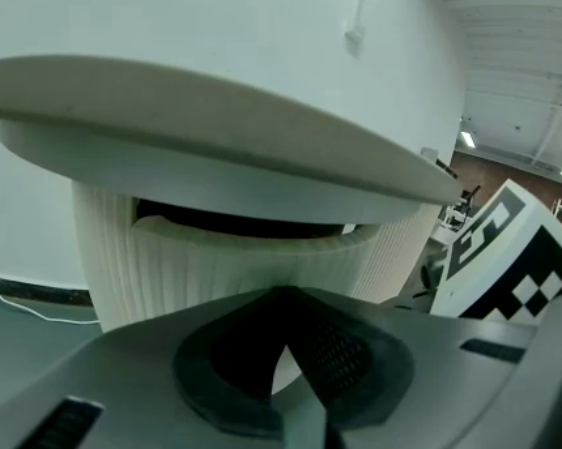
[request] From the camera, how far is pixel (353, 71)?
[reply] Depth: 0.694 meters.
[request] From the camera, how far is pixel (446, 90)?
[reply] Depth: 1.167 meters.
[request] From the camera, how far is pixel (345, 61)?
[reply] Depth: 0.656 meters.
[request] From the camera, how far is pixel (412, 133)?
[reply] Depth: 1.121 meters.
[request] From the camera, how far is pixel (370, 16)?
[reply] Depth: 0.581 meters.
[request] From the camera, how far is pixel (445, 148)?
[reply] Depth: 1.531 meters.
